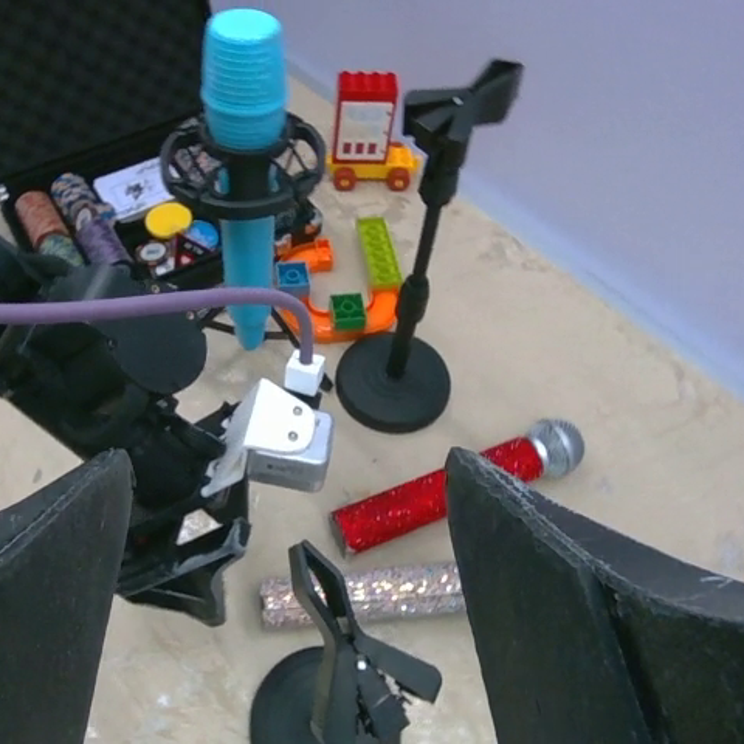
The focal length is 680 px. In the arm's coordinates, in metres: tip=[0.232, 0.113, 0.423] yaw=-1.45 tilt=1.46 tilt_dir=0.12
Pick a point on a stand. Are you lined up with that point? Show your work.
Stand: at (244, 165)
Going straight down, the gripper lands: below the picture
Error right in the picture ≈ -0.024 m
Error up in the picture ≈ 0.244 m
Picture right, in the arm's axes = (cos(yaw), sin(yaw)) = (cos(-1.45), sin(-1.45)) = (0.121, -0.993)
Picture up, in the arm's axes = (-sin(yaw), cos(yaw)) = (0.993, 0.121)
Move = error right × picture right + error up × picture up = -0.024 × (0.121, -0.993) + 0.244 × (0.993, 0.121) = (0.239, 0.053) m
Target = tip + move = (0.232, 0.113) + (0.239, 0.053) = (0.471, 0.166) m
Distance to move = √(0.239² + 0.053²) = 0.245 m
Lined up (within 0.02 m)? 0.245 ≥ 0.02, so no
